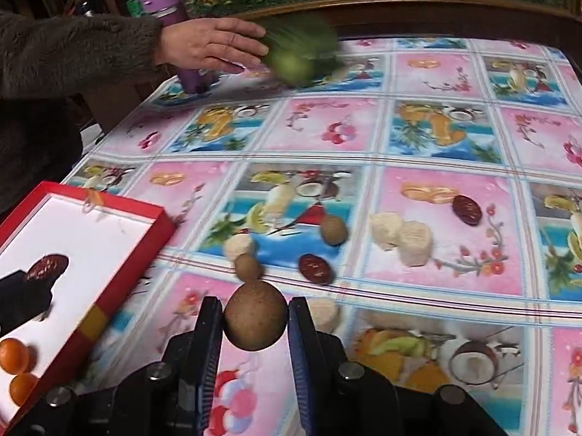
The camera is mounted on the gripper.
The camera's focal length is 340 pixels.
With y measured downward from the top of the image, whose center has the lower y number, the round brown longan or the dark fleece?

The dark fleece.

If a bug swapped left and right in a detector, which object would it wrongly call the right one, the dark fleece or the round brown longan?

The dark fleece.

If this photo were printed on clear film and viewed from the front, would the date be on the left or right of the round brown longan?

Left.

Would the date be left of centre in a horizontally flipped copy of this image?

No.

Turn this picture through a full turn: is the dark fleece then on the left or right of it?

Left.

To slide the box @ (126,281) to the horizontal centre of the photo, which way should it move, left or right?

Right.

